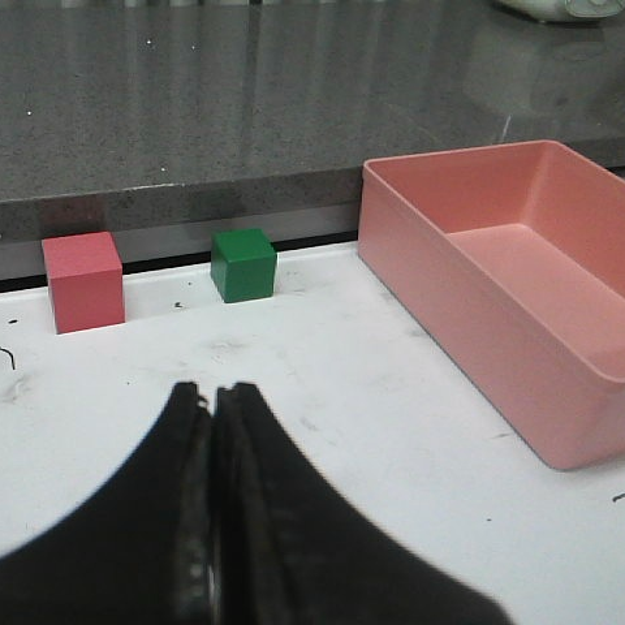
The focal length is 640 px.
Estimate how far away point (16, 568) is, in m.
0.06
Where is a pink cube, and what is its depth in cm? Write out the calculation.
Location: (83, 266)
Opposite edges: (79, 235), (93, 328)
Apparent span = √((93 - 79)² + (328 - 235)²) = 94 px
Actual span ≈ 8.3 cm
Depth = focal length · actual span / apparent span = 640 · 8.3 / 94 = 56.5 cm
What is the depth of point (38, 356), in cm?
53.1
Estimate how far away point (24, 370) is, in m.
0.52
